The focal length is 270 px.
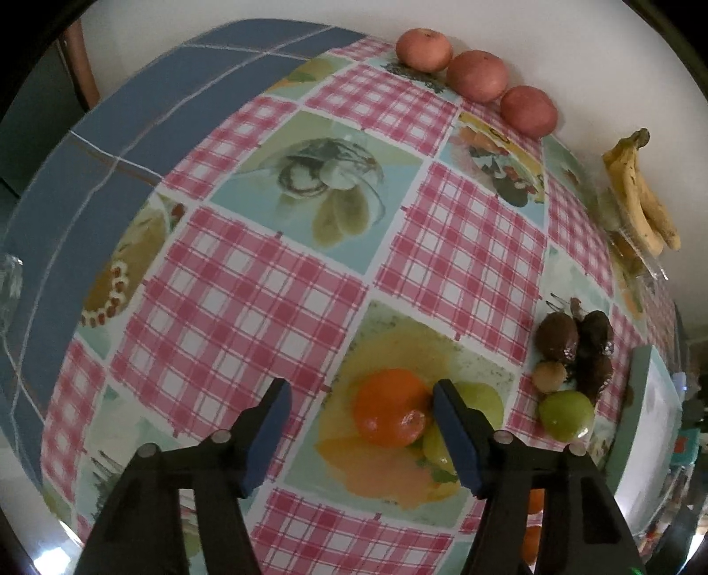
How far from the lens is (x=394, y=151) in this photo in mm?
183

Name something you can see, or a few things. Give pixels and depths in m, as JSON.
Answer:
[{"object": "green fruit", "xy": [566, 415], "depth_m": 0.132}, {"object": "orange", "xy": [392, 406], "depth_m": 0.112}, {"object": "checkered table", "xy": [248, 291], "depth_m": 0.140}]

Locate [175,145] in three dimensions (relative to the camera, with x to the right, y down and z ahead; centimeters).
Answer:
(-14.9, -13.4, 15.2)

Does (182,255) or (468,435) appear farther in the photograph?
(182,255)

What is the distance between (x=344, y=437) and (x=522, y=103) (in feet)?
1.238

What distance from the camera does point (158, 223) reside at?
0.449 feet

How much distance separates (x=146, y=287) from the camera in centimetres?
12.7

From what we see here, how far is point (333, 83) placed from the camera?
0.636 ft

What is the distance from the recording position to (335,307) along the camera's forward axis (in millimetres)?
148

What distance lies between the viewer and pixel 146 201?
13.8 cm

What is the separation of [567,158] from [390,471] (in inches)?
17.73

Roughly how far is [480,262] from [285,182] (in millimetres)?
144

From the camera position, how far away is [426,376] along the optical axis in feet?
0.488

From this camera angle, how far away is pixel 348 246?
158 millimetres

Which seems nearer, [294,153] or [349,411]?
[349,411]

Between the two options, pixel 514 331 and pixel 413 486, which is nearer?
pixel 413 486

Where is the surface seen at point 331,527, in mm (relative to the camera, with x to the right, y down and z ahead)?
(-15, 121, 117)

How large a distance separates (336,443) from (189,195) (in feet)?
0.593
